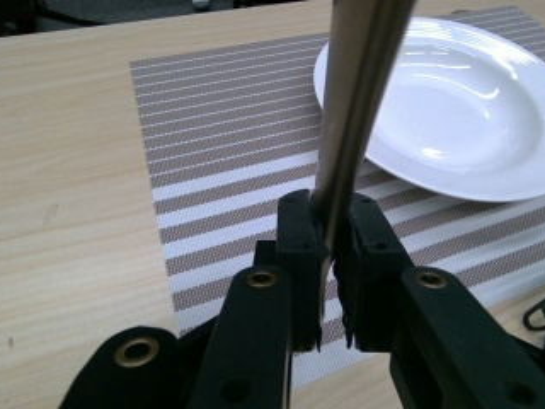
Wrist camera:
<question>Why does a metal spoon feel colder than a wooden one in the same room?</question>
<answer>Metal conducts heat away from your hand faster than wood does, so it feels colder even at the same temperature.</answer>
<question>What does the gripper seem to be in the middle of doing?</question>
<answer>It seems to be setting a place at the table, holding a metal utensil-like object near the plate.</answer>
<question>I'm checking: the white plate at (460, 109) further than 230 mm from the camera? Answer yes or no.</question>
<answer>yes</answer>
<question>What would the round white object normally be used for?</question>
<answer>Serving food</answer>
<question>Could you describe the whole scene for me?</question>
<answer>A black gripper holds a long, shiny metal object upright over a light wooden table. Beneath it is a striped mat in grey-brown and white, with a glossy white plate resting on its right side.</answer>
